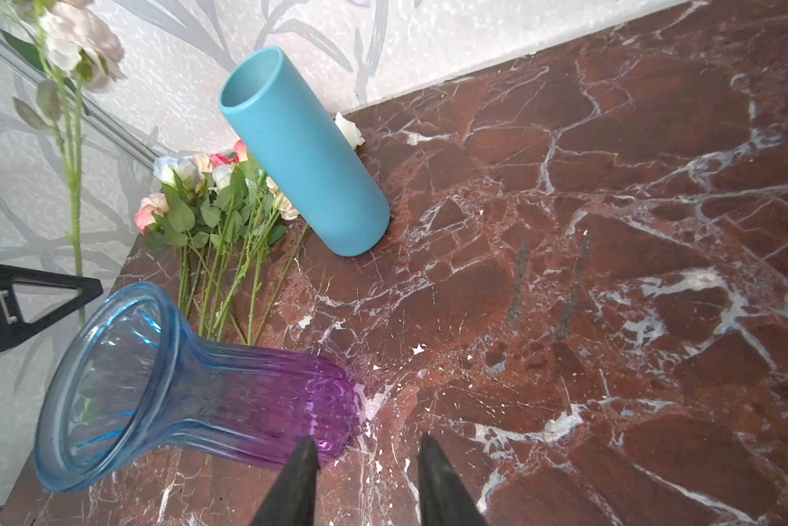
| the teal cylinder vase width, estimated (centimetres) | 7.9 |
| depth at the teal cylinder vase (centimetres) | 24.9 |
